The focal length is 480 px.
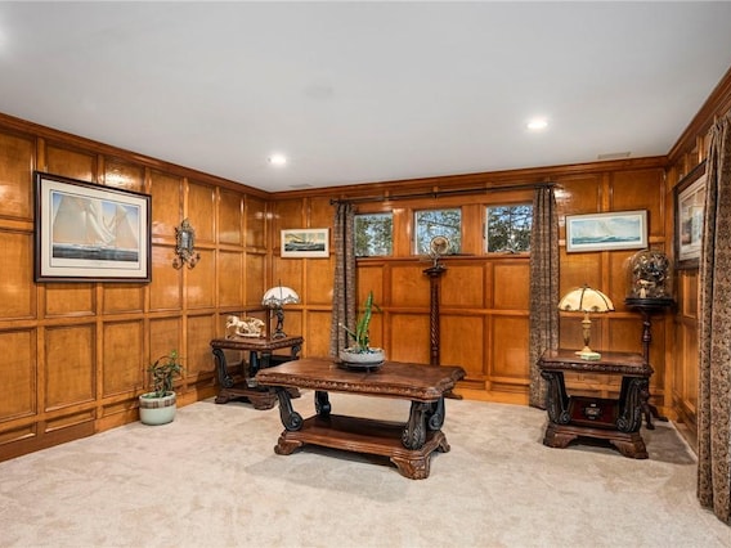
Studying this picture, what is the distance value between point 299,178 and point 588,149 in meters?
3.08

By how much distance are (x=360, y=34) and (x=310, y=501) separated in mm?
2609

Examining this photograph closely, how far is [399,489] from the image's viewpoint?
3.06 metres

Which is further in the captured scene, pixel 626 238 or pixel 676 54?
pixel 626 238

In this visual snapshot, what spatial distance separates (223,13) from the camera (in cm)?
218

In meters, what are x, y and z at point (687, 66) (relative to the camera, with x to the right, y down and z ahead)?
(1.83, -1.18, 2.80)

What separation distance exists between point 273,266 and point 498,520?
15.3ft

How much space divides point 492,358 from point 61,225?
445 centimetres

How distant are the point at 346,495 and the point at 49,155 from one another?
11.4 feet

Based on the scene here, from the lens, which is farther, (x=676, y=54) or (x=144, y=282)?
(x=144, y=282)

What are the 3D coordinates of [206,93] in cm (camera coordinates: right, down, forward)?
(-104, -118, 309)

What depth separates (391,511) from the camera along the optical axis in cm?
276

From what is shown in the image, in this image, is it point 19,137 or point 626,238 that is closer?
point 19,137

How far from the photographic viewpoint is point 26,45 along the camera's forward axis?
7.96 feet

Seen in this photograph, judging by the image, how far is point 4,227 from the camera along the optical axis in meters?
3.47

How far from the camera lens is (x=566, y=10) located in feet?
7.23

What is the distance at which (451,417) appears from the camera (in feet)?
15.4

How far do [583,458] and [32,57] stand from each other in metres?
4.41

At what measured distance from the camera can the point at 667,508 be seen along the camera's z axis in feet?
9.38

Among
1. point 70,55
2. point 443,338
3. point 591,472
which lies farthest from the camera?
point 443,338

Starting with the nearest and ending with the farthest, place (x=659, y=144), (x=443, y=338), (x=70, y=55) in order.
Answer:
(x=70, y=55)
(x=659, y=144)
(x=443, y=338)

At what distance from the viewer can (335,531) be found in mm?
2519

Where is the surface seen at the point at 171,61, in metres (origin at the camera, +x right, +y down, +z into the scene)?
(-1.07, -1.18, 2.63)
